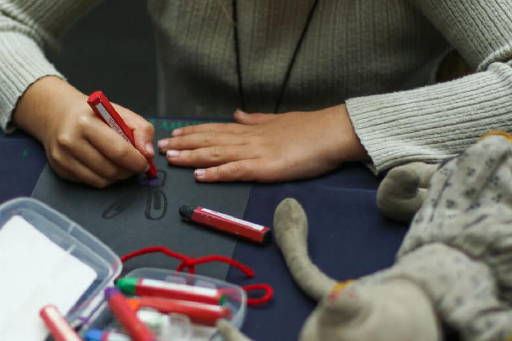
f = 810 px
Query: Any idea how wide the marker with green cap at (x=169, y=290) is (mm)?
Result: 11 mm
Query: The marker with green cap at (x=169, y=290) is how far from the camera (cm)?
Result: 62.0 cm
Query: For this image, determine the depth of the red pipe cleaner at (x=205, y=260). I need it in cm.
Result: 67.2 cm
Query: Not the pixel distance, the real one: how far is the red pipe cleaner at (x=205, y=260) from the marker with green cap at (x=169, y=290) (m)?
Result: 0.060 m
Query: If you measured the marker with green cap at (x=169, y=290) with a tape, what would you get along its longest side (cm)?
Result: 8.3 cm
